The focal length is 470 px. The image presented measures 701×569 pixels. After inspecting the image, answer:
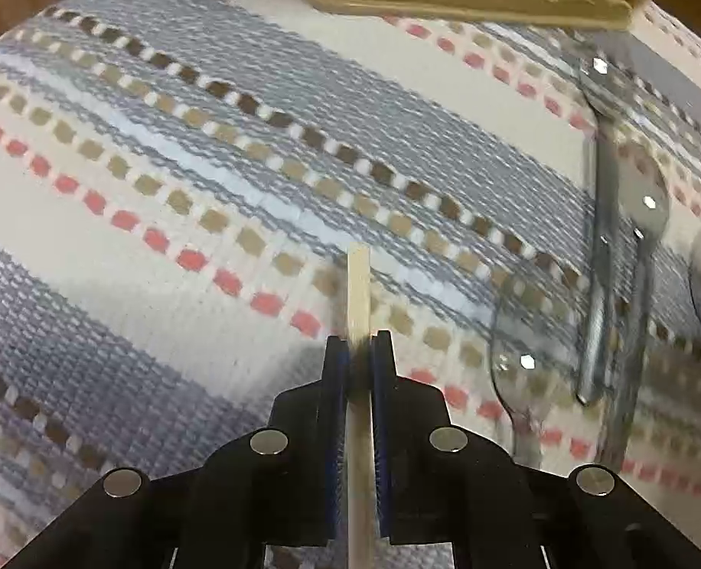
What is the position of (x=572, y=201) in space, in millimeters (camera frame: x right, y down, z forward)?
(87, -31, 168)

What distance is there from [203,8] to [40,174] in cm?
9.0

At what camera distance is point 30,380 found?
0.121 m

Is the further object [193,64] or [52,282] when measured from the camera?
[193,64]

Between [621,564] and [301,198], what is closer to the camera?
[621,564]

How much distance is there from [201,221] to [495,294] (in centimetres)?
9.9

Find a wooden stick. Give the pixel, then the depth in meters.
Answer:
(360,308), 0.136 meters

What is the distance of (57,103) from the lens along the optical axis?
138mm

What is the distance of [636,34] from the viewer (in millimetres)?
204

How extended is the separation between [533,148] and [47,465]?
20.6 centimetres

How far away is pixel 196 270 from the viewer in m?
0.138

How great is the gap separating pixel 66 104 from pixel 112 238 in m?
0.056

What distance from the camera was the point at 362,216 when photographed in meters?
0.151

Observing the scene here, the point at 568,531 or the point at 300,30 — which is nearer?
the point at 568,531

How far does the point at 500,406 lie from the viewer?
0.476ft

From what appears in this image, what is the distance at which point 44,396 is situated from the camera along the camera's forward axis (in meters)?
0.121

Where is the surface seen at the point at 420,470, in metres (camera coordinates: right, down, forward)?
(0.011, 0.031, 0.073)

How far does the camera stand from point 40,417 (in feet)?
0.390
